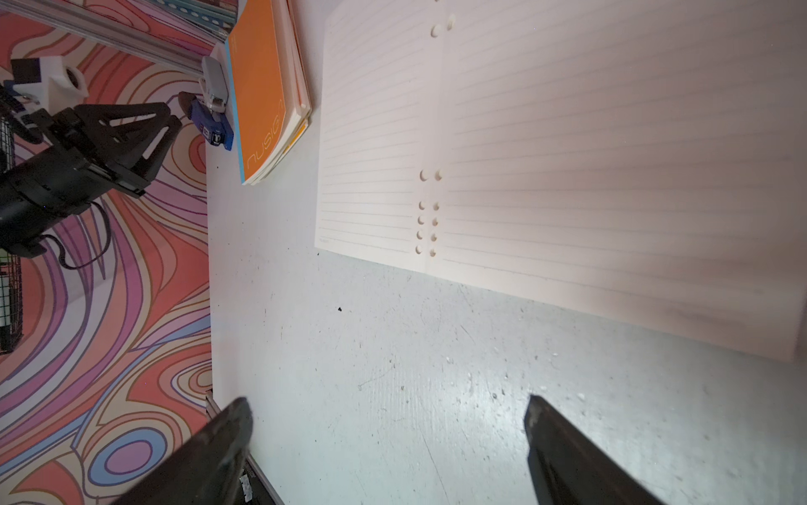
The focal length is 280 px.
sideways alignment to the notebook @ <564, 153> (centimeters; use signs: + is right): 8.2
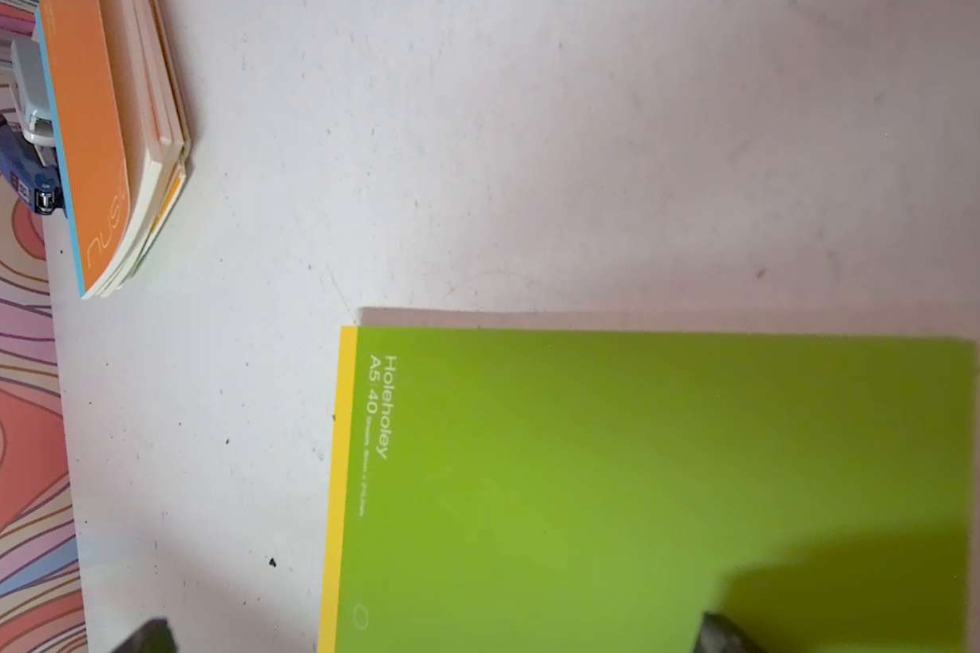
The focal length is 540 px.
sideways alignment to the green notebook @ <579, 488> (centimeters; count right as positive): 3.0
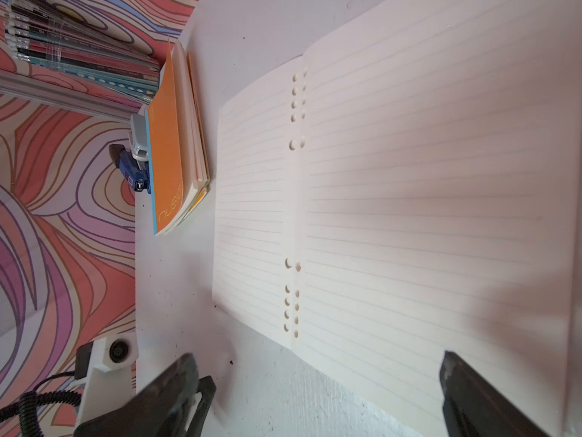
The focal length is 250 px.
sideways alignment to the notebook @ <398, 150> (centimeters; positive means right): 4.1
